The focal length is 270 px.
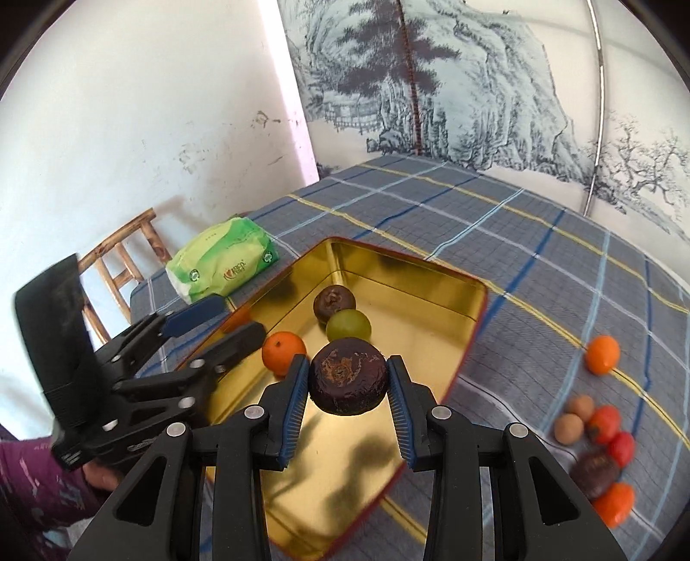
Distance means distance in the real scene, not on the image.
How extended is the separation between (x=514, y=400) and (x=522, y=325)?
0.269 feet

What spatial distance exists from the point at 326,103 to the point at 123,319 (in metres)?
1.092

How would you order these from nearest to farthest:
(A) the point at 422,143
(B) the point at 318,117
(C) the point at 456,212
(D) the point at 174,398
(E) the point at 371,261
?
(D) the point at 174,398 → (E) the point at 371,261 → (C) the point at 456,212 → (A) the point at 422,143 → (B) the point at 318,117

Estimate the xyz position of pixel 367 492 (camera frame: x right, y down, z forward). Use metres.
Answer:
(0.014, 0.137, 0.144)

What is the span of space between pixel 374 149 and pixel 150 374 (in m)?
0.846

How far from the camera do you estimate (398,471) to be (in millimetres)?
114

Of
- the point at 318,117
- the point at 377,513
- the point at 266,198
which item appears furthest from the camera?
the point at 266,198

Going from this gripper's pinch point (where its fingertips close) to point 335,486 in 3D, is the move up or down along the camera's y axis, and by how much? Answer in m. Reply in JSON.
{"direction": "down", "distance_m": 0.099}

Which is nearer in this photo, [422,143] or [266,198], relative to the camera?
[422,143]

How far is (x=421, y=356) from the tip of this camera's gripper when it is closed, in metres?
0.111

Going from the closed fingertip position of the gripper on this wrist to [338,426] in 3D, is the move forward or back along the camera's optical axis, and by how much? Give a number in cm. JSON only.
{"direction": "forward", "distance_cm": 5.5}

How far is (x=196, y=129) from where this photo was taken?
0.706 meters

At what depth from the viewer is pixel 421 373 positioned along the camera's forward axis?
0.206 m

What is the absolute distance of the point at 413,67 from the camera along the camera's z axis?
0.497 m

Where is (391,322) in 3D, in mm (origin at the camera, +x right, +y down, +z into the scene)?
(43, 29, 250)

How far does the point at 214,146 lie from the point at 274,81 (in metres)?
0.361

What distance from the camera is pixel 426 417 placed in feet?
0.251

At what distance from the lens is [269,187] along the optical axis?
40.42 inches

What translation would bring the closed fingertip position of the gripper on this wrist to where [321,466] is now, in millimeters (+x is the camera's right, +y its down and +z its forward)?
(-19, 89, 32)

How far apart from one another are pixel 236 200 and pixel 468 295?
3.258ft

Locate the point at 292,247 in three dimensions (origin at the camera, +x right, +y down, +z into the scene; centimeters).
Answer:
(-7.6, -6.2, 36.7)

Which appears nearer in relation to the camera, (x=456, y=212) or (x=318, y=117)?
(x=456, y=212)

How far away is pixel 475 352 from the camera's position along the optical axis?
0.209m

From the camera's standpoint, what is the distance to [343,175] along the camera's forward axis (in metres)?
0.569

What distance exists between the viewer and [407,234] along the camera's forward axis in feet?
1.158

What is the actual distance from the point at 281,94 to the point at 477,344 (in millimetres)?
1115

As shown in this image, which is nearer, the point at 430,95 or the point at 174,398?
the point at 174,398
